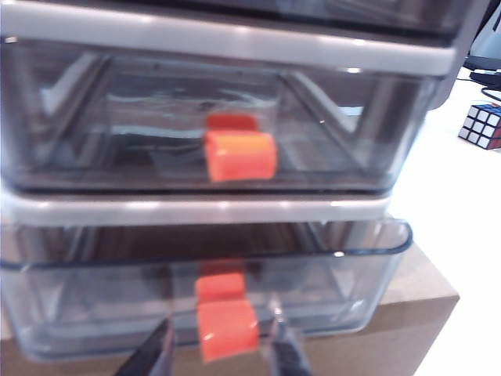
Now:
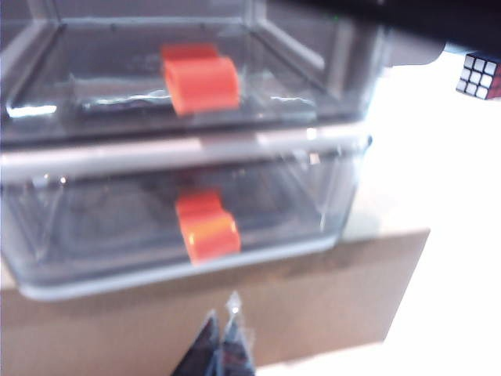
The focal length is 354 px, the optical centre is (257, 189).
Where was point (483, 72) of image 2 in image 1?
[486, 123]
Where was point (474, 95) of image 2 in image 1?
[476, 143]
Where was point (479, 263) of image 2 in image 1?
[485, 318]
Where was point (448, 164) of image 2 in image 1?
[451, 211]
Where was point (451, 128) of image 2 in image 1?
[453, 175]
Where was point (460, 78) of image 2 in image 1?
[463, 126]
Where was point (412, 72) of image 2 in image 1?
hidden
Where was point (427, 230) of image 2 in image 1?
[457, 296]
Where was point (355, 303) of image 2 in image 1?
[374, 362]
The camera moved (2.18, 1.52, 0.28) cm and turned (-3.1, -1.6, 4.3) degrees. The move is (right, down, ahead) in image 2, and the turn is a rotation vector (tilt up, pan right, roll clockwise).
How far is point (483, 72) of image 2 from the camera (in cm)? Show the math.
In image 1: (486, 123)
Lens distortion: small
With the camera's turn undone = (486, 123) rotated by (3.1, 1.6, -4.3) degrees = (497, 84)
Parallax in x = 497 - 483 = 14 px
Pixels from centre = 497 - 257 = 240 px
Depth = (focal length * move right - pixels from centre * move ahead) / parallax = (354 * 2.18 - 240 * 0.28) / 14 = (771.72 - 67.2) / 14 = 704.52 / 14 = 50.3 cm
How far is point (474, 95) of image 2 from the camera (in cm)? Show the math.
In image 1: (476, 143)
Lens distortion: small
With the camera's turn undone = (476, 143) rotated by (3.1, 1.6, -4.3) degrees = (487, 105)
Parallax in x = 487 - 474 = 13 px
Pixels from centre = 487 - 257 = 230 px
Depth = (focal length * move right - pixels from centre * move ahead) / parallax = (354 * 2.18 - 230 * 0.28) / 13 = (771.72 - 64.4) / 13 = 707.32 / 13 = 54.4 cm
